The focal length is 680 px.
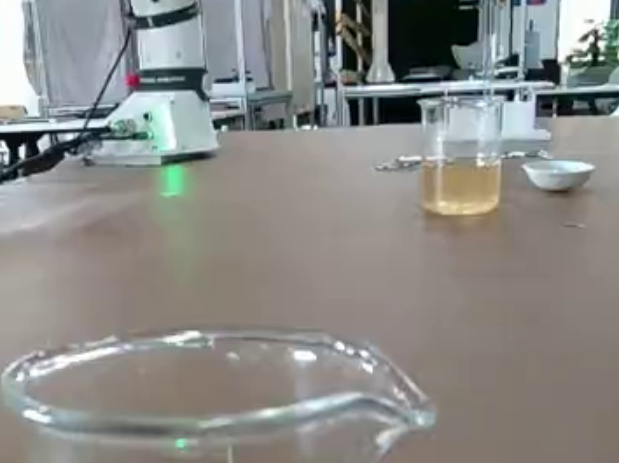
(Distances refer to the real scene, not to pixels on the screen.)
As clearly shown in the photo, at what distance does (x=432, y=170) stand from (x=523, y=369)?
13.62 inches

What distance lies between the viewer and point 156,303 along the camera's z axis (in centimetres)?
39.8

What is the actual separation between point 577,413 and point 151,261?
0.330 metres

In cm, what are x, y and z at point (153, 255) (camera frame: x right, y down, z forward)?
(-11.9, 1.9, 50.9)

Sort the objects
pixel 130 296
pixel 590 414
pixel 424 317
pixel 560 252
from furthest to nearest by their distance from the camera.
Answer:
1. pixel 560 252
2. pixel 130 296
3. pixel 424 317
4. pixel 590 414

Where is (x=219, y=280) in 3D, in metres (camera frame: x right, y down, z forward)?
(-0.059, 0.032, 0.440)

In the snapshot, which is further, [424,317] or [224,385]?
[424,317]

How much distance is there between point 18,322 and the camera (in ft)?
1.213

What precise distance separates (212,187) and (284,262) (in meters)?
0.383

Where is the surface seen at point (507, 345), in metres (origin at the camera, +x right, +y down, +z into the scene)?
(0.092, 0.053, 0.319)

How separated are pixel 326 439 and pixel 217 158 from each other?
111.7 centimetres

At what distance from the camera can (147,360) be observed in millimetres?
142

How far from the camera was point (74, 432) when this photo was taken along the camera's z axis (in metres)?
0.096

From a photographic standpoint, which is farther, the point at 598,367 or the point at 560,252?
the point at 560,252

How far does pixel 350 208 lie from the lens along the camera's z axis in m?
0.672

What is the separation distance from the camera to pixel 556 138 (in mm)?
1217

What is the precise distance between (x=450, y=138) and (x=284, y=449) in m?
0.534

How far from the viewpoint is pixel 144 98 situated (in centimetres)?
112.7

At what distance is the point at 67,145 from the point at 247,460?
1139 mm

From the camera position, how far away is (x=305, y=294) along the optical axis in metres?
0.404

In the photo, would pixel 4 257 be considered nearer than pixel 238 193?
Yes

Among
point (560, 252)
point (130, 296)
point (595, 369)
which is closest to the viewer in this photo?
point (595, 369)

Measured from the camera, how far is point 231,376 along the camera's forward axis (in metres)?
0.145
